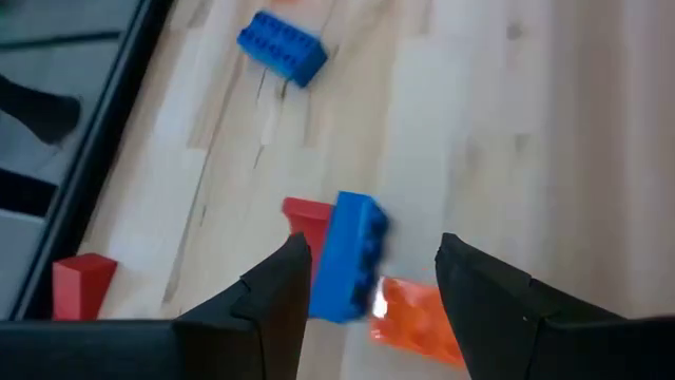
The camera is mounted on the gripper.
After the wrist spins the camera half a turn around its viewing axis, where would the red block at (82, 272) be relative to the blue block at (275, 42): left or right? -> Right
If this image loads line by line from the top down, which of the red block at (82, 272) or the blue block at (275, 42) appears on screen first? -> The blue block
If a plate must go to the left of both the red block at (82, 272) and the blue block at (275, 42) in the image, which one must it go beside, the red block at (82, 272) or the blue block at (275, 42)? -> The red block
